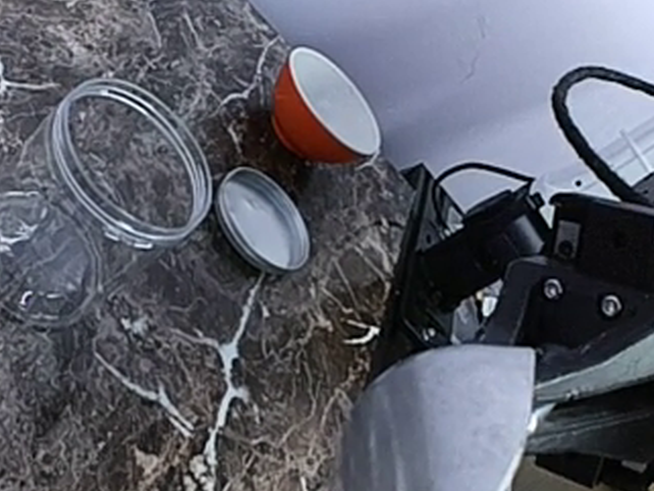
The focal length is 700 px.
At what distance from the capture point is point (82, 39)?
1.548 ft

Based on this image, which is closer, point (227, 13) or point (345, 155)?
point (345, 155)

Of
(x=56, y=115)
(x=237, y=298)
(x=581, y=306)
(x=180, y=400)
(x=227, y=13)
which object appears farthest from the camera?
(x=227, y=13)

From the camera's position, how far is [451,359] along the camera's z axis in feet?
0.370

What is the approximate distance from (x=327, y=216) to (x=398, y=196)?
0.167m

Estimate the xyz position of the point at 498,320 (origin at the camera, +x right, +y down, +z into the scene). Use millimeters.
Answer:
(50, 22, 202)

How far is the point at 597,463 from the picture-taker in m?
0.230

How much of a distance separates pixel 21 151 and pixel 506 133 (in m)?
0.589

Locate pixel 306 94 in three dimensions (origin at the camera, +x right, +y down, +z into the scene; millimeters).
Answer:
(-18, -134, 613)

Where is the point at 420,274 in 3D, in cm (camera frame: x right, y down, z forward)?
(8.8, 2.7, 65.6)

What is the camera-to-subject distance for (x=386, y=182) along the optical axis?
75.5 centimetres

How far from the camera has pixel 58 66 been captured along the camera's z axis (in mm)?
437

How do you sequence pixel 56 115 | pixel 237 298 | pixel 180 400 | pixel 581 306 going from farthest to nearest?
pixel 237 298 → pixel 180 400 → pixel 56 115 → pixel 581 306

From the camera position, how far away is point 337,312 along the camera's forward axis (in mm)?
548

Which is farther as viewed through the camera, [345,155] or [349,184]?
[349,184]

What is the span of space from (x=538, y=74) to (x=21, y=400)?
2.171 ft

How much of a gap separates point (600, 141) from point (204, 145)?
46.2 centimetres

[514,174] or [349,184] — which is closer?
[349,184]

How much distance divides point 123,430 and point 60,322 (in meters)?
0.064

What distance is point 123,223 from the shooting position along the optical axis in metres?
0.279

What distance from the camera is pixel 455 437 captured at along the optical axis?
94 millimetres

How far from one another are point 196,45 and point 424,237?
0.310 meters

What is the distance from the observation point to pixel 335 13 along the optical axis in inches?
30.95
